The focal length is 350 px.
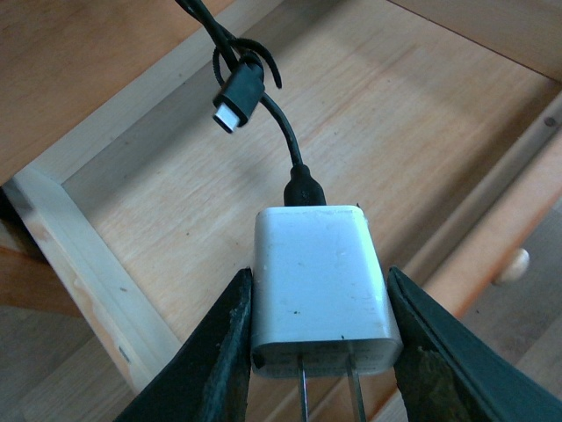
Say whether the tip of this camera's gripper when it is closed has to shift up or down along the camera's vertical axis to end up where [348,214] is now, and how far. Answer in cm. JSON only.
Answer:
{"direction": "up", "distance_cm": 2.2}

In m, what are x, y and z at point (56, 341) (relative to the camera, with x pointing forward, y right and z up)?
(0.587, -0.379, -0.212)

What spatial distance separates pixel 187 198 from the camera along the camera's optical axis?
0.289 metres

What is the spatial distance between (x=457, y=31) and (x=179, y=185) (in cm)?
28.0

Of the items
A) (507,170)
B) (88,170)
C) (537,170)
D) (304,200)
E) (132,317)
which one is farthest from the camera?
(88,170)

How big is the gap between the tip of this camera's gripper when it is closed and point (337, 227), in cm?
2.0

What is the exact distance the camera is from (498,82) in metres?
0.283

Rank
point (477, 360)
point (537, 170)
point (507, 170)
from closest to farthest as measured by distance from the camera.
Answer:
point (477, 360) < point (537, 170) < point (507, 170)

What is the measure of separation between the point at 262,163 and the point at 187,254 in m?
0.096

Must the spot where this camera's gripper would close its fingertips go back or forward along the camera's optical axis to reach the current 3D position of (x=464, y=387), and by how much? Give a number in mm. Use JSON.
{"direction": "back", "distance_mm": 40}

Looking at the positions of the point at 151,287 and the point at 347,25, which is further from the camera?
the point at 347,25

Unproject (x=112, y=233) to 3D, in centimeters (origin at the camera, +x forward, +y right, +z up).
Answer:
(27.6, -13.3, -1.4)

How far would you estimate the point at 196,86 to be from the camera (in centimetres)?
33.5

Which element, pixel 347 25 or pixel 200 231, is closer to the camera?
pixel 200 231

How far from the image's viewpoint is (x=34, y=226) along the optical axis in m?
0.206

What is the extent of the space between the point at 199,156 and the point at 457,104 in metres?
0.217

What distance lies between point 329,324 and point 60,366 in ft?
2.150

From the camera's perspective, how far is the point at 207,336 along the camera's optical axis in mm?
72

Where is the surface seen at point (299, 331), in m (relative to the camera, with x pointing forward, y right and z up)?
(0.079, 0.004, -0.026)

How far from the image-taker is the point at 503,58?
0.292 metres

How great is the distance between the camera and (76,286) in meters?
0.188

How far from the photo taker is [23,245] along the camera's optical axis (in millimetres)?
209

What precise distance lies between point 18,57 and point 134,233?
0.155 metres

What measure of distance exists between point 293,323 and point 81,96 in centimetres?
16.1

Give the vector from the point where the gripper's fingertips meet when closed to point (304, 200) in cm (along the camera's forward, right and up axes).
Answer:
(2.2, -0.1, 2.7)

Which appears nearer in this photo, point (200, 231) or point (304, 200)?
point (304, 200)

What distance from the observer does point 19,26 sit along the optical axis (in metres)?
0.136
